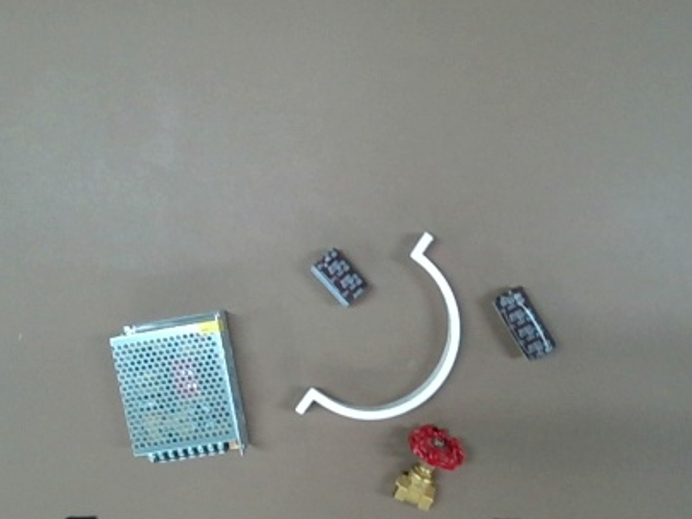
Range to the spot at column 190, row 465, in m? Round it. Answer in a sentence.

Seen from the camera, the spot at column 190, row 465 lies at a depth of 0.62 meters.

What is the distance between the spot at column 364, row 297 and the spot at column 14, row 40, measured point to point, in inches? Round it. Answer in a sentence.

The Euclidean distance from the spot at column 364, row 297 to the spot at column 14, row 40 measures 16 inches.

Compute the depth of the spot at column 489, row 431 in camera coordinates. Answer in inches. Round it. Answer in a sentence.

Seen from the camera, the spot at column 489, row 431 lies at a depth of 24 inches.

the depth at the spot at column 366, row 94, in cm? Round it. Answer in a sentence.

The distance between the lens and the spot at column 366, row 94 is 61 centimeters.

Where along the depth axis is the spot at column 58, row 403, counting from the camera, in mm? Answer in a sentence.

In this image, the depth of the spot at column 58, row 403 is roughly 621 millimeters.

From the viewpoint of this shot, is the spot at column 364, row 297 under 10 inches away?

No.

